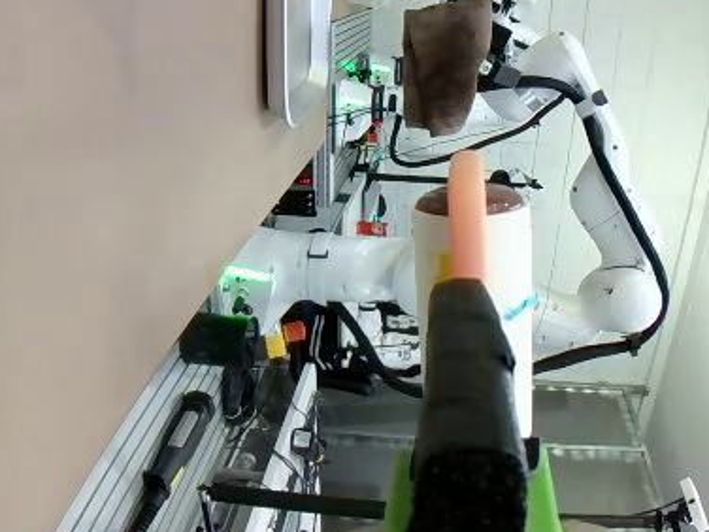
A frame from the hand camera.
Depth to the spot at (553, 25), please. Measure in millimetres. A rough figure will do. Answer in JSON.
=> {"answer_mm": 3524}
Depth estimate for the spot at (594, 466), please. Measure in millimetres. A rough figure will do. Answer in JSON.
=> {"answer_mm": 3848}
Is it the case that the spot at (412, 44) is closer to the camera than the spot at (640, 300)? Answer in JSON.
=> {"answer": true}
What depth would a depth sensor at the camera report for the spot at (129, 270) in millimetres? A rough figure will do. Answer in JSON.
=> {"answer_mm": 477}
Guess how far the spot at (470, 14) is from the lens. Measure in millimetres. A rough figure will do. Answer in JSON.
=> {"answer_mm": 792}
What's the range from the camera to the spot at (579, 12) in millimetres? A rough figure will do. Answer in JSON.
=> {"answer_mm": 3470}
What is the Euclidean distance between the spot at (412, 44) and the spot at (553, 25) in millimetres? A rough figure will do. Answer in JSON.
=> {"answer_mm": 3105}
